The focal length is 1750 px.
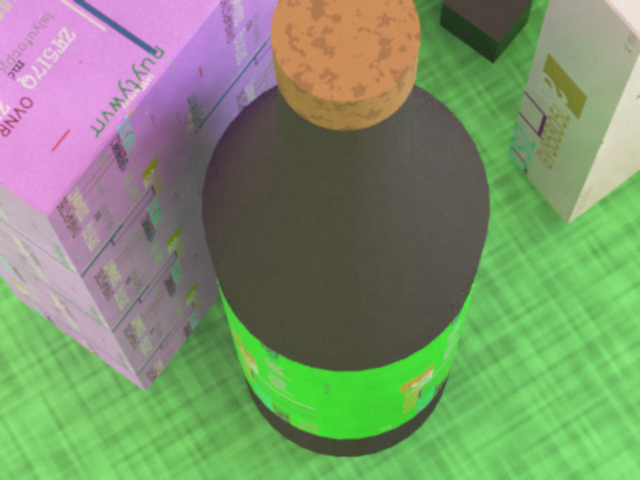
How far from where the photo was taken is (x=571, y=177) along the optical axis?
0.612 m

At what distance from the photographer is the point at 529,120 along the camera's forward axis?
2.008ft

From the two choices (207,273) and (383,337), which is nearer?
(383,337)

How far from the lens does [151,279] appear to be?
547 mm

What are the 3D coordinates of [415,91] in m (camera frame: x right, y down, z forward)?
(0.024, -0.038, 0.450)

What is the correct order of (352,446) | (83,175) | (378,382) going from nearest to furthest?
1. (83,175)
2. (378,382)
3. (352,446)

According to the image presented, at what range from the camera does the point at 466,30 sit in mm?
661

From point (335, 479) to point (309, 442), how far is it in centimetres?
2.3

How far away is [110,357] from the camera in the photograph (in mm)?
613

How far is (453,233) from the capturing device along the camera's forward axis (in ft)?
1.445

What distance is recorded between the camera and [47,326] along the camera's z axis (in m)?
0.645

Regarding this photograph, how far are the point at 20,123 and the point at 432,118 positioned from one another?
102 millimetres

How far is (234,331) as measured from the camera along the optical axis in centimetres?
52.7

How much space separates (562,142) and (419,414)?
10.5 cm

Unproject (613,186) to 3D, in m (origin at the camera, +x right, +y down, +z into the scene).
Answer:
(0.109, -0.020, 0.649)

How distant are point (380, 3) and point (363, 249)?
0.281 feet

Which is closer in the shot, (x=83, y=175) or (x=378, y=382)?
(x=83, y=175)

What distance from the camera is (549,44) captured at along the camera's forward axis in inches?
21.54

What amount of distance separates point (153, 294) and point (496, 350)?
14.3cm

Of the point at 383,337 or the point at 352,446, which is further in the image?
the point at 352,446

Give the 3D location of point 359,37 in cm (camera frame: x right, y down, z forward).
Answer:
(0.8, -4.0, 35.1)

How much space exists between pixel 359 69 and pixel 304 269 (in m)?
0.092

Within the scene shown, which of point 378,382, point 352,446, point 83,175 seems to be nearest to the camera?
point 83,175
